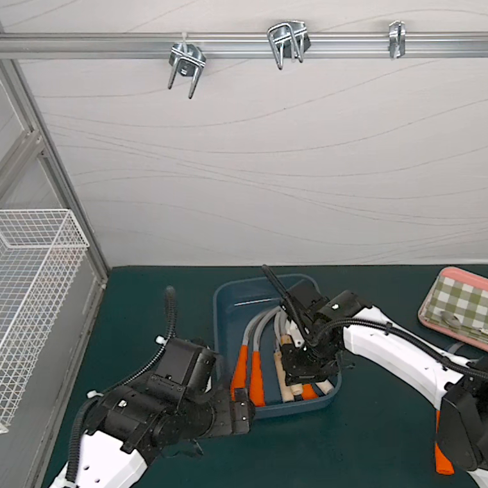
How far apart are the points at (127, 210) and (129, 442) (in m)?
0.778
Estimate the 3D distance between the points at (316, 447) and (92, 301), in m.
0.719
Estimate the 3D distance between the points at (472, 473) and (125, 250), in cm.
98.8
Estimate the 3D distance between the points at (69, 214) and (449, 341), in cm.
82.5
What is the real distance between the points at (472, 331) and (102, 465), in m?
0.872
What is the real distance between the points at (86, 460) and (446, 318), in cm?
85.3
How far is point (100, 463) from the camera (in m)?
0.468
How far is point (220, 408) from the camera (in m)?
0.675
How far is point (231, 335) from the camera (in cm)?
109.0
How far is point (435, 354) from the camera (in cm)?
61.0
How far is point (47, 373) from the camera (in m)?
1.080
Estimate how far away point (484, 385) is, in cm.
58.5
